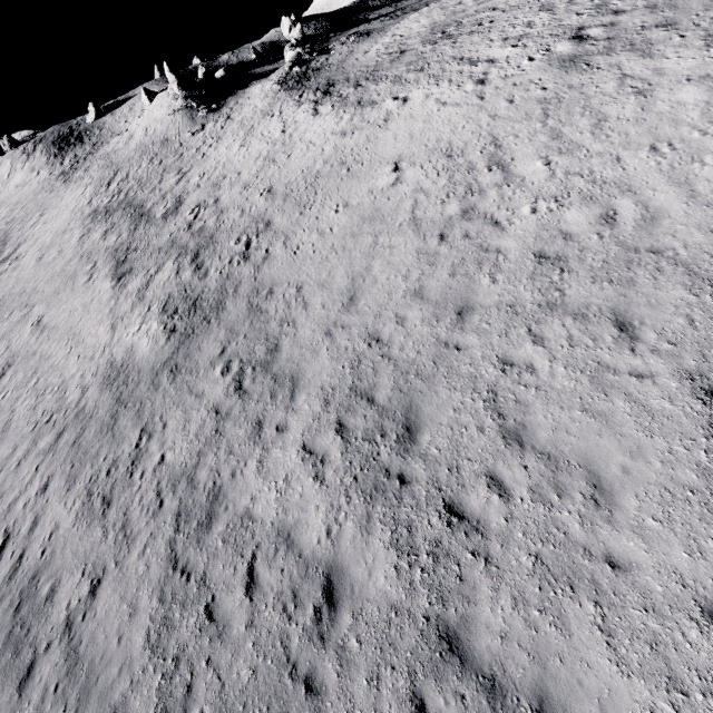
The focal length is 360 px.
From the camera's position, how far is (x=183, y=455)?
11.3 meters

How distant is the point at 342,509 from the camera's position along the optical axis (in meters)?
8.42

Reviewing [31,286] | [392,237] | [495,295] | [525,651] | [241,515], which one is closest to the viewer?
[525,651]

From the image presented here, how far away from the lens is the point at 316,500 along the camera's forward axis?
8.79 metres

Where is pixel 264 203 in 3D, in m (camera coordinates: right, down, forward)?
(-5.29, -8.82, 20.53)

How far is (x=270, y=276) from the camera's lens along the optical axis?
15875mm

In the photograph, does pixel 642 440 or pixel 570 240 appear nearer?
pixel 642 440

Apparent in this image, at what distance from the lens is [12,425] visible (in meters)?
15.9

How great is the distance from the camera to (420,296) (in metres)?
12.1

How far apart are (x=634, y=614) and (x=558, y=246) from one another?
9.51m

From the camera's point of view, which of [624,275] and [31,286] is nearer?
[624,275]

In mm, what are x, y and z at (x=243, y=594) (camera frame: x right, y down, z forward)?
(-2514, 5288, 7926)

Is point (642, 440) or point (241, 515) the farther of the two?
point (241, 515)

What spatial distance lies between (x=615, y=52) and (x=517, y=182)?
862 centimetres

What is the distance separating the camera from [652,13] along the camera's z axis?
16.0 meters

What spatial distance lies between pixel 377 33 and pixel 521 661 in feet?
163

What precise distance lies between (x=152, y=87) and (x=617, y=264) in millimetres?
79292

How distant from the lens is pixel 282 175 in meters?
22.0

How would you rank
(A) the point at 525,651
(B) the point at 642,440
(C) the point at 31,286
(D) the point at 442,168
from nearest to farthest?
(A) the point at 525,651 < (B) the point at 642,440 < (D) the point at 442,168 < (C) the point at 31,286

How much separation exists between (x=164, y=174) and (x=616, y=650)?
40298mm

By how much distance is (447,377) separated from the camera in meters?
9.87

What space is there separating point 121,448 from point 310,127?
24.0 metres

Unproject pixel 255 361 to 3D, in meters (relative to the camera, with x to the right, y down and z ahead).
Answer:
(-3.64, 0.18, 12.87)
